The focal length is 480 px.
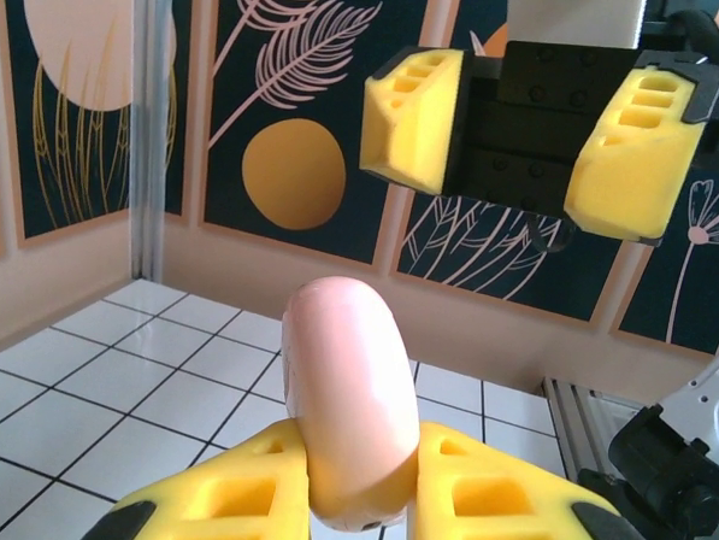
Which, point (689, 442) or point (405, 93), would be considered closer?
point (405, 93)

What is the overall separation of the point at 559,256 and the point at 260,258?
486 mm

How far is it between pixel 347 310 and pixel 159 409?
530 mm

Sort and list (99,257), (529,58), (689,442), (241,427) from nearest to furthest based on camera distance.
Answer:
(529,58) → (689,442) → (241,427) → (99,257)

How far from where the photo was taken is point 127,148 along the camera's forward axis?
771 millimetres

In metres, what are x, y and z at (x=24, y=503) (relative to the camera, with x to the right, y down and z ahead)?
(-0.289, 0.201, 0.399)

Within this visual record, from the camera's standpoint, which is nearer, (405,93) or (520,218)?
(405,93)

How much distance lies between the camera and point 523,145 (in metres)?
0.21

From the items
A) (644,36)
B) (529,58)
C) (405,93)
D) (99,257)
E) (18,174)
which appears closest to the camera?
(405,93)

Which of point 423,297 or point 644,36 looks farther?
point 423,297

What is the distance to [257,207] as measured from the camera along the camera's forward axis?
31.67 inches

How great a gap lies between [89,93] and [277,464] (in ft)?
2.48

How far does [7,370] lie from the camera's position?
1.785 ft

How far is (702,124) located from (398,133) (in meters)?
0.09

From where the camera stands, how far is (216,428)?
20.76 inches

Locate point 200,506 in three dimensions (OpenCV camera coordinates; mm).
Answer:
(-22, 33, 64)

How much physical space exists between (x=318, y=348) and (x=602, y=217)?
0.327 feet

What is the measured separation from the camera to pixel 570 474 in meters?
0.57

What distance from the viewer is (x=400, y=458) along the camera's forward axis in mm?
75

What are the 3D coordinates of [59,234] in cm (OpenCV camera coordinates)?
(-43.3, -5.1, 67.5)

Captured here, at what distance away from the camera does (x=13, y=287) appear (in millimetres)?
620

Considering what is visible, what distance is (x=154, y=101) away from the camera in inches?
30.04

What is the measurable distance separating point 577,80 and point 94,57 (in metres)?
0.69
